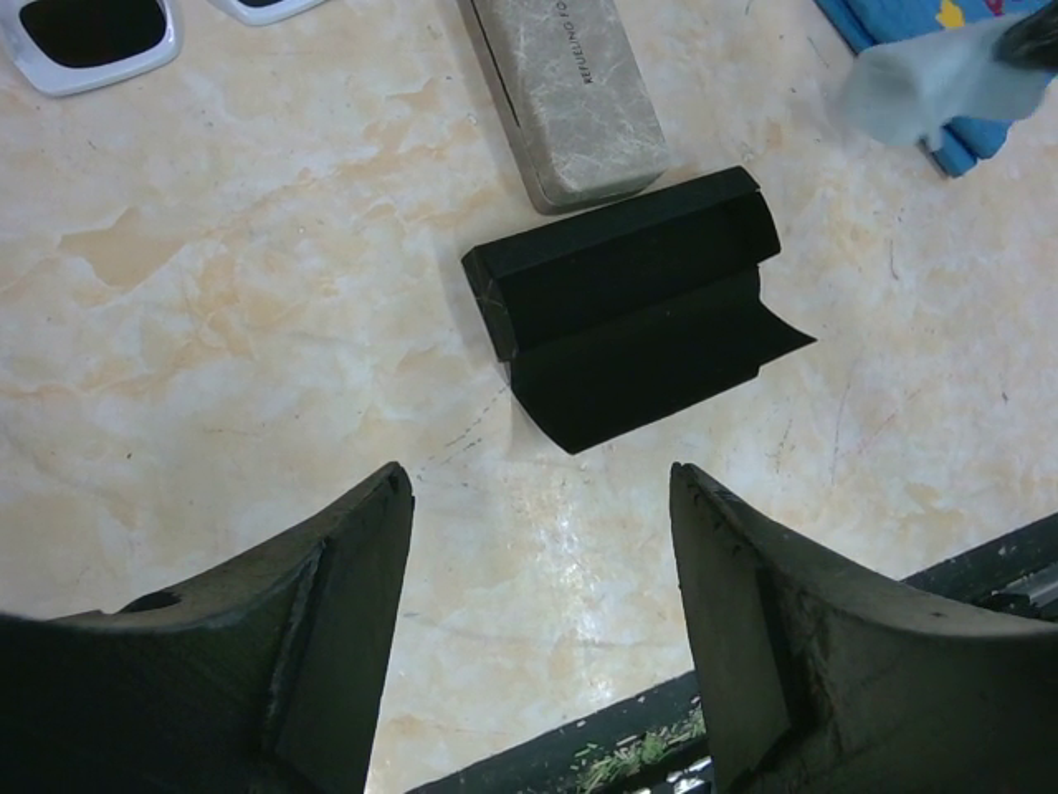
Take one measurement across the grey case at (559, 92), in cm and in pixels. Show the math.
Actual size ~ 7.1 cm
Opposite edges: (501, 114), (636, 64)
Size in pixels = sqrt((636 - 501)**2 + (114 - 64)**2) = 144 px
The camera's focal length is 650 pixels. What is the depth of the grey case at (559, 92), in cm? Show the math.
Depth = focal length * actual size / size in pixels = 650 * 7.1 / 144 = 32.0 cm
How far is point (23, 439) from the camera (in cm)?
23.6
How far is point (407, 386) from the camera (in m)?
0.29
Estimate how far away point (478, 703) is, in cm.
28.3
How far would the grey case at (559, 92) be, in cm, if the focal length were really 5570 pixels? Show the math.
Depth = focal length * actual size / size in pixels = 5570 * 7.1 / 144 = 274.6 cm
